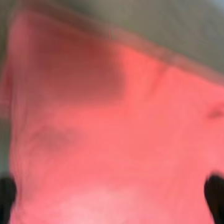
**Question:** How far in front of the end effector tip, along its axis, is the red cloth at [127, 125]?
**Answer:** approximately 16.9 cm

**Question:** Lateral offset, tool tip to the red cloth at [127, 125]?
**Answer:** 2.4 cm to the right

